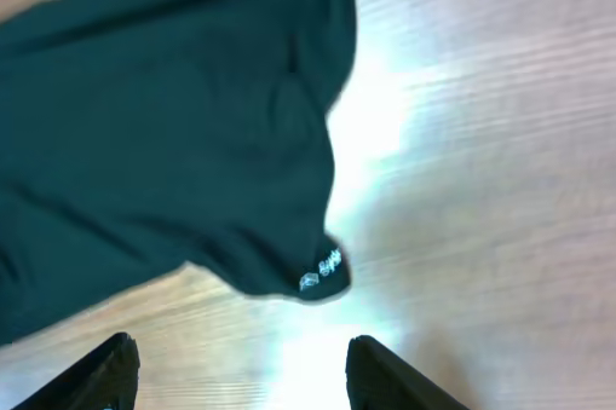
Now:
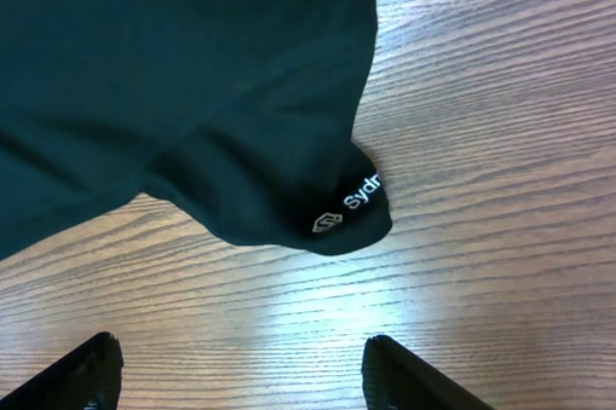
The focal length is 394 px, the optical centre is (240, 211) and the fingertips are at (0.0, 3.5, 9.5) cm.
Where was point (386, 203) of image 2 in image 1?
[348, 272]
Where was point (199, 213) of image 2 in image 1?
[226, 275]
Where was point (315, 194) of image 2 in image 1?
[302, 264]
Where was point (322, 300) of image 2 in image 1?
[308, 340]
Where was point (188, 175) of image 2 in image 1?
[220, 252]
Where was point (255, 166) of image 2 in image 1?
[263, 246]
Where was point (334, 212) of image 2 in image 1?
[312, 272]
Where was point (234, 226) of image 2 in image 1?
[250, 287]
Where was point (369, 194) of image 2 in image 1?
[335, 266]
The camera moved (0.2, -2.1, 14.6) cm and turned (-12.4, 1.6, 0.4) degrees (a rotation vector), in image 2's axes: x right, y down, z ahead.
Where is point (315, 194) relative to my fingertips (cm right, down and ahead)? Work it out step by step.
In image 1: (302, 264)
Lens distortion: small
Corrected for the turn = (302, 264) rotated by (12.4, -1.6, -0.4) degrees = (290, 178)
Parallax in x = 290 − 315 = -25 px
Pixels from centre = 290 − 240 = 50 px
Depth = (focal length × move right − pixels from centre × move ahead) ÷ parallax = (394 × 0.2 − 50 × 14.6) ÷ (-25) = (78.8 − 730) ÷ (-25) = -651.2 ÷ (-25) = 26.0 cm
Right of the camera = (x − centre x) × depth ÷ focal length = (315 − 240) × 26.0 ÷ 394 = 4.9 cm
Down from the camera = (y − centre y) × depth ÷ focal length = (194 − 211) × 26.0 ÷ 394 = -1.1 cm
Offset = (right, down, depth) − fingertips = (4.9, -1.1, 26.0) − (0.0, 3.5, 9.5) = (4.9, -4.6, 16.5) cm
Is that point where the fingertips would close? no
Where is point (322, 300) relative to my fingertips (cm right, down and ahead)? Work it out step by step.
In image 1: (308, 340)
Lens distortion: small
Corrected for the turn = (308, 340) rotated by (12.4, -1.6, -0.4) degrees = (294, 250)
Parallax in y = 250 − 300 = -50 px
Pixels from centre = 250 − 211 = 39 px
Depth = (focal length × move down − pixels from centre × move ahead) ÷ parallax = (394 × (-2.1) − 39 × 14.6) ÷ (-50) = (-827.4 − 569.4) ÷ (-50) = -1396.8 ÷ (-50) = 27.9 cm
Right of the camera = (x − centre x) × depth ÷ focal length = (322 − 240) × 27.9 ÷ 394 = 5.8 cm
Down from the camera = (y − centre y) × depth ÷ focal length = (300 − 211) × 27.9 ÷ 394 = 6.3 cm
Offset = (right, down, depth) − fingertips = (5.8, 6.3, 27.9) − (0.0, 3.5, 9.5) = (5.8, 2.8, 18.4) cm
Is that point where the fingertips would close? no
